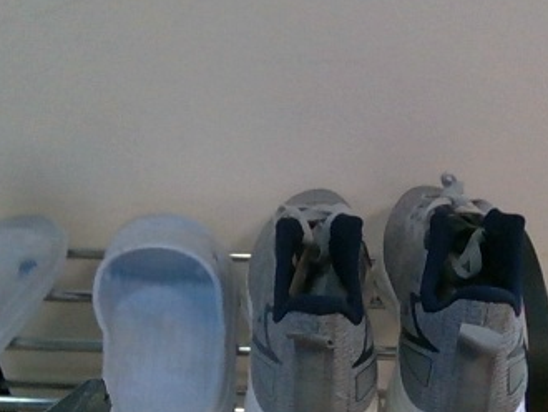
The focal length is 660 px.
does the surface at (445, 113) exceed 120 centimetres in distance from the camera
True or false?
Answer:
False.
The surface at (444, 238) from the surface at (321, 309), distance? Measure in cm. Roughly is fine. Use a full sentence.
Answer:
From the surface at (444, 238) to the surface at (321, 309) it is 9 centimetres.
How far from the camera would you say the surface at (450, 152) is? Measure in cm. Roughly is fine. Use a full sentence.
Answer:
The distance between the lens and the surface at (450, 152) is 54 centimetres.
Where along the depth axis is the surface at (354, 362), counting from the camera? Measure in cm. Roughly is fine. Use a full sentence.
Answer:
The surface at (354, 362) lies at roughly 37 centimetres from the camera.
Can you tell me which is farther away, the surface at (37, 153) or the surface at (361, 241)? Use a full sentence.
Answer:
As for the surface at (37, 153) and the surface at (361, 241), the farther away is the surface at (37, 153).
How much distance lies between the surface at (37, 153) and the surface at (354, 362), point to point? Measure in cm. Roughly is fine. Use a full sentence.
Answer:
The surface at (37, 153) and the surface at (354, 362) are 34 centimetres apart.
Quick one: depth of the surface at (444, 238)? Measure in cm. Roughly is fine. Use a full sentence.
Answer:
From where the picture was taken, the surface at (444, 238) is about 38 centimetres away.
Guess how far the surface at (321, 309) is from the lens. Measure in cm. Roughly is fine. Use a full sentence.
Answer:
Relative to the camera, the surface at (321, 309) sits at a depth of 36 centimetres.
